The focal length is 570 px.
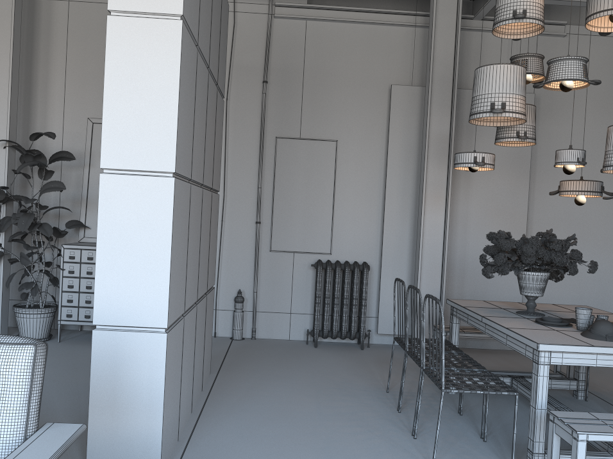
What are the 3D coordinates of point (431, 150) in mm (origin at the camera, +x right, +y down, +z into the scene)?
(1322, -843, 6038)

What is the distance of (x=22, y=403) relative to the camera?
2.00 meters

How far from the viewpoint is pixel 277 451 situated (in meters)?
3.43

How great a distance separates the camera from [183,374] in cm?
356

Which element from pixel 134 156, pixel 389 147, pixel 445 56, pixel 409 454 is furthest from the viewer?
pixel 389 147

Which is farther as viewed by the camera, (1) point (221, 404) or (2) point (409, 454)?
(1) point (221, 404)

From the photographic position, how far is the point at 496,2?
3.97 metres

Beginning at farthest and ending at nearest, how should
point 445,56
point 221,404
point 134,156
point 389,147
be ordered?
point 389,147 → point 445,56 → point 221,404 → point 134,156

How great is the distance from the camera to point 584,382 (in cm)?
487

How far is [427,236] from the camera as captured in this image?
6.05 metres

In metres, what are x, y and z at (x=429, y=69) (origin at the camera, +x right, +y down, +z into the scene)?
(1.29, -1.68, 5.96)

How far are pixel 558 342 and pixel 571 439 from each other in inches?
24.2

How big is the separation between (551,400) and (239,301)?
11.3ft

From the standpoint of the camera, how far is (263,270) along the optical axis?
6.61m

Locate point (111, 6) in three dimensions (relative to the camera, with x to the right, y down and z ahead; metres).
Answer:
(-1.01, -1.15, 2.94)

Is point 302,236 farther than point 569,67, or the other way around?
point 302,236

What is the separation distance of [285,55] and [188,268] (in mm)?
3822

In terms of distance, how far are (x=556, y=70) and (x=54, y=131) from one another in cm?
529

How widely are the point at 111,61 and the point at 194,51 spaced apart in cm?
57

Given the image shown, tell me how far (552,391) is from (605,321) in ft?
6.37

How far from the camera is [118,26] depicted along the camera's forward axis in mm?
2944

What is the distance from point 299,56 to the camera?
259 inches
